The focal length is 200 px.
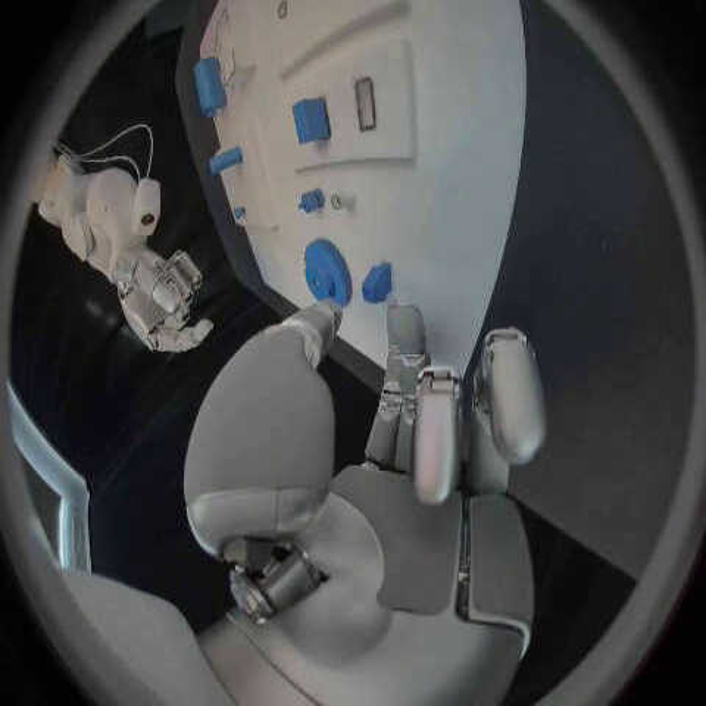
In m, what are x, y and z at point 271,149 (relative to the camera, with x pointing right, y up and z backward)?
(-0.083, 0.162, -0.146)

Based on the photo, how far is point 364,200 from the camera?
12.5cm

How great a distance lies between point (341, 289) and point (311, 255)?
42 millimetres

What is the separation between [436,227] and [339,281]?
0.331 feet

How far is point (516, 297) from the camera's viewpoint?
9.1 cm

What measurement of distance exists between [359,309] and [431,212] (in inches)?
4.43

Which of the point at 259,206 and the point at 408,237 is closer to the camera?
the point at 408,237

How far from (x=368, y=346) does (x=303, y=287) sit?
11.8cm

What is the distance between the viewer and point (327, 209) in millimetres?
154

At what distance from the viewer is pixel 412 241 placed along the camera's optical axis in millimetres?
120

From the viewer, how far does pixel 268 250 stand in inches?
10.87

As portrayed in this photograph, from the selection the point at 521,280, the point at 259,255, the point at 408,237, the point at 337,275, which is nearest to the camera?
the point at 521,280

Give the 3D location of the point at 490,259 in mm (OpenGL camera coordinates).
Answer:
(75, 42, -91)

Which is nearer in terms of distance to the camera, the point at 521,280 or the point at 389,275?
the point at 521,280

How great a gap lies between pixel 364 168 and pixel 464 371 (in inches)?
5.65

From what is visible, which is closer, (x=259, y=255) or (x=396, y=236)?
(x=396, y=236)

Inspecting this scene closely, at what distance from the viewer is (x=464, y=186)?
0.259 feet

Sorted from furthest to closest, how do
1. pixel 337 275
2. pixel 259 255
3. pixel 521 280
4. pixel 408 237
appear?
1. pixel 259 255
2. pixel 337 275
3. pixel 408 237
4. pixel 521 280

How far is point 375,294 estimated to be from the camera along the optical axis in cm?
14.1

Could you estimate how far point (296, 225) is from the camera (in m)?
0.195

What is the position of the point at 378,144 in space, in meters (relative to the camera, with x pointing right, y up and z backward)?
(0.013, 0.096, -0.089)

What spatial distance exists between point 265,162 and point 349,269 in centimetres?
13.6

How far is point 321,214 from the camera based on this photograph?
162mm
